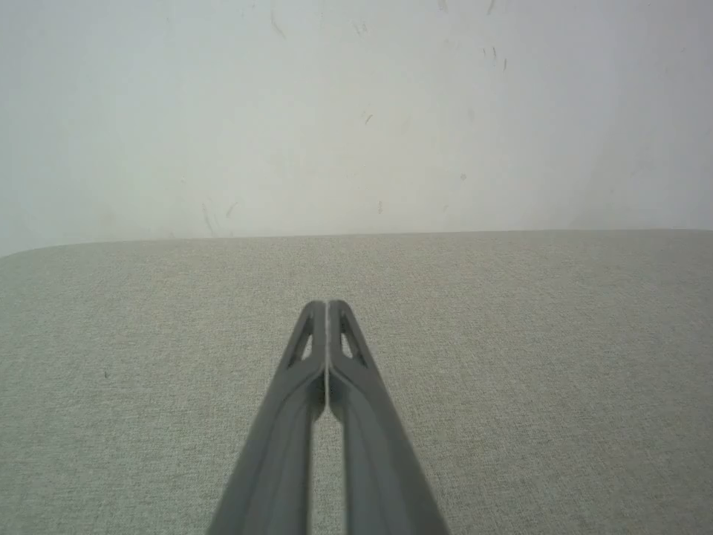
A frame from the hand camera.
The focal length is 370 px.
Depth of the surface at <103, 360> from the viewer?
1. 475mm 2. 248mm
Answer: 2
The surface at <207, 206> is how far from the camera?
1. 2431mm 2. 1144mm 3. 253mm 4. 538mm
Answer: 4
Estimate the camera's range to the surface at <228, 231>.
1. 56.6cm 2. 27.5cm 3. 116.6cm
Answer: 1
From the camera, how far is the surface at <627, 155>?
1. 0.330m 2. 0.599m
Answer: 2
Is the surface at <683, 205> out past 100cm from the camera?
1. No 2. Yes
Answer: 1
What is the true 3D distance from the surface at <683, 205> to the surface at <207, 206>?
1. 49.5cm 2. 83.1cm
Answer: 2
